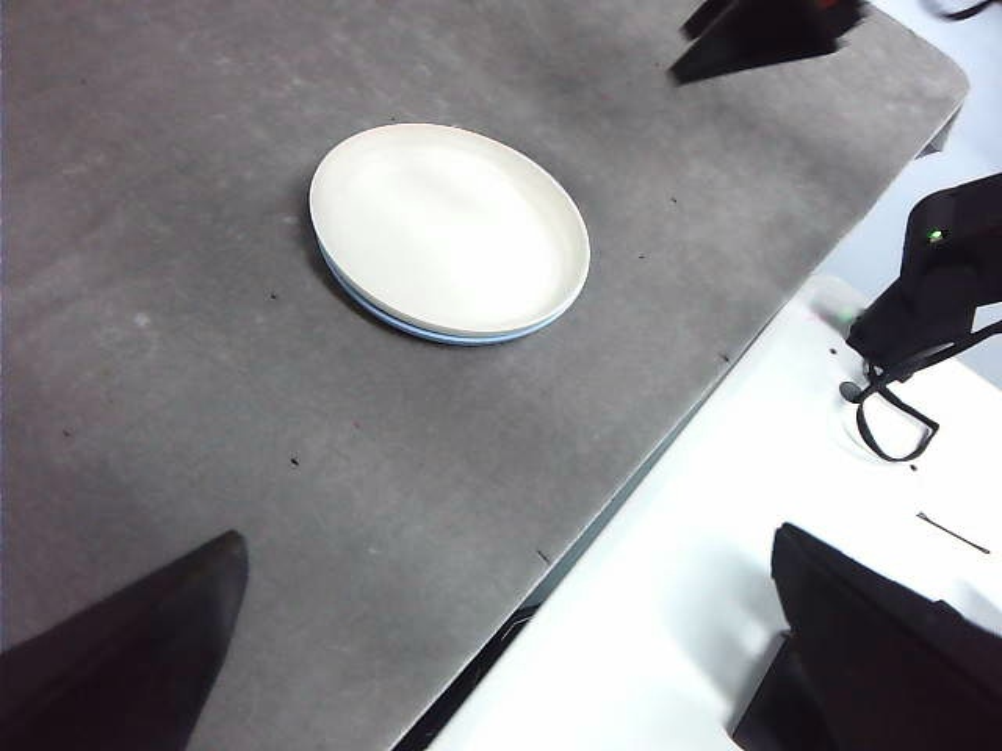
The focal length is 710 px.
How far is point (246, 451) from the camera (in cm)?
42.1
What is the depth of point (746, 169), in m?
0.67
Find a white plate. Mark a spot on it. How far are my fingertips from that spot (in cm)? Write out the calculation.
Where the fingertips would meet: pixel (518, 547), depth: about 12.3 cm
White plate: pixel (446, 227), depth: about 53.4 cm
Ahead = object depth - fingertip depth = 53.4 - 12.3 = 41.1 cm
Right of the fingertips: about -5.0 cm
Down from the fingertips: about -14.2 cm
Total distance = sqrt(ahead^2 + right^2 + down^2) = sqrt(41.1^2 + (-5.0)^2 + (-14.2)^2) = 43.8 cm
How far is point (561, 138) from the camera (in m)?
0.63
